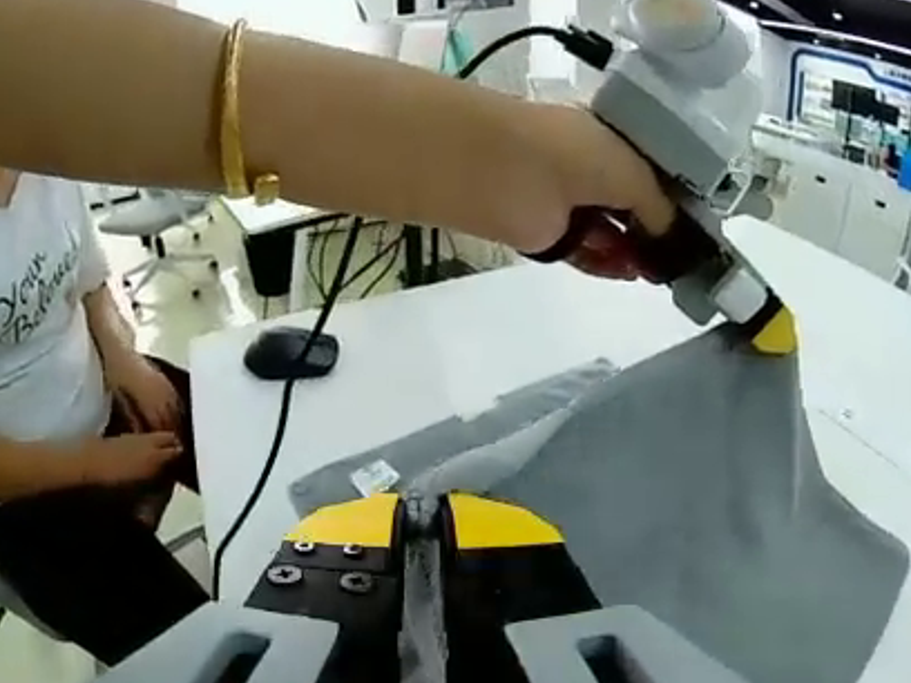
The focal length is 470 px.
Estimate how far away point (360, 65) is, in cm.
14.4
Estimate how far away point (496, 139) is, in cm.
15.2
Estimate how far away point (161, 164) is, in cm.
14.3
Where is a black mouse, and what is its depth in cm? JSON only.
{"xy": [271, 356], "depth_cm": 45.8}
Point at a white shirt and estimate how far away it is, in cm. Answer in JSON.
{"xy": [14, 277], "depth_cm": 40.7}
